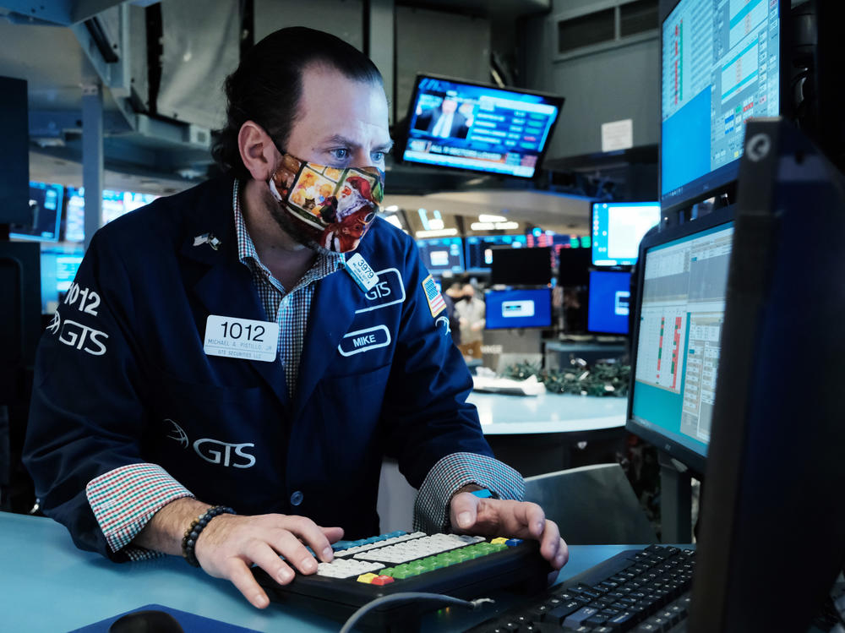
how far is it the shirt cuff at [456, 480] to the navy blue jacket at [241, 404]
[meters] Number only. 0.30
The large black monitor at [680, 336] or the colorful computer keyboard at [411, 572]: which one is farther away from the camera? large black monitor
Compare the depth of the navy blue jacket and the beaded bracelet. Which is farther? navy blue jacket
